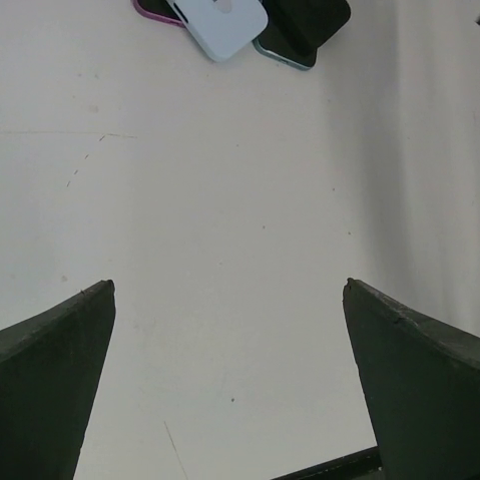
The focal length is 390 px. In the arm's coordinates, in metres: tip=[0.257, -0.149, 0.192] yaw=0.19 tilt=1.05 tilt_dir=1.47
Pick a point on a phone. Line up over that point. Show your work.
Phone: pixel (222, 24)
Spot straight below the gripper: (128, 280)
Gap right in the image ≈ 0.073 m
Gap up in the image ≈ 0.223 m
Image right, in the arm's axes = (cos(yaw), sin(yaw)) = (cos(0.19), sin(0.19)) = (0.982, 0.189)
Image up, in the arm's axes = (-sin(yaw), cos(yaw)) = (-0.189, 0.982)
Move = gap right × image right + gap up × image up = 0.073 × (0.982, 0.189) + 0.223 × (-0.189, 0.982) = (0.030, 0.233) m
New position = tip + move = (0.257, -0.149) + (0.030, 0.233) = (0.287, 0.084) m
Length of the move = √(0.030² + 0.233²) = 0.235 m
Already lined up (within 0.02 m)? 0.235 ≥ 0.02, so no
